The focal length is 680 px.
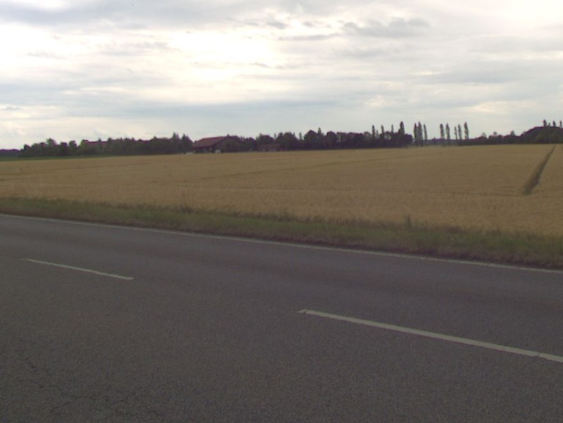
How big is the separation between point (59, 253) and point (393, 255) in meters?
5.62

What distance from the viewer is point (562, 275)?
27.5ft

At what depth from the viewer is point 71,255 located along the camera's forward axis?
11620 mm

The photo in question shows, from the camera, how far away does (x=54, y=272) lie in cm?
968

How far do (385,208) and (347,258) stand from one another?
8.82m

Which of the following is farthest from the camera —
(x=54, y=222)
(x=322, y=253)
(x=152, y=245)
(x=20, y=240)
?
(x=54, y=222)

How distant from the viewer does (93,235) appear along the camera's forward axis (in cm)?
1471

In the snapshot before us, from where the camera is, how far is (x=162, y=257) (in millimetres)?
10858

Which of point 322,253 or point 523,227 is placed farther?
point 523,227

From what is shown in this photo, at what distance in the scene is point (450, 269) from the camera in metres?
9.21

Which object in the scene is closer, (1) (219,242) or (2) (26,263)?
(2) (26,263)

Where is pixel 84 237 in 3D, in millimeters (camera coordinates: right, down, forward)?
(-3997, 489, 14211)

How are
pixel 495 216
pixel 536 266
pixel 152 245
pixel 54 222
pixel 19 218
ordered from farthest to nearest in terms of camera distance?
pixel 19 218 → pixel 54 222 → pixel 495 216 → pixel 152 245 → pixel 536 266

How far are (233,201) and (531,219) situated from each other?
10.4 m

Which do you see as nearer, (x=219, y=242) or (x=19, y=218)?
(x=219, y=242)

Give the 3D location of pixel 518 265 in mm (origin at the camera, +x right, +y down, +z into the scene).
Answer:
(3265, 723, 9298)

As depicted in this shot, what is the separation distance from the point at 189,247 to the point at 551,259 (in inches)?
242

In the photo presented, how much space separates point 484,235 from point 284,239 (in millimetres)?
3649

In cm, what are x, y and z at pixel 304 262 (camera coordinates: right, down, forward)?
(34, 71, 999)

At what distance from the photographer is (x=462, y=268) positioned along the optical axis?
918cm

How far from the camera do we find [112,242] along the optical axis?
13118 mm

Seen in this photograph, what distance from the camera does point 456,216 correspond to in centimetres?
1612

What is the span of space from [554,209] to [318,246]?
867 centimetres
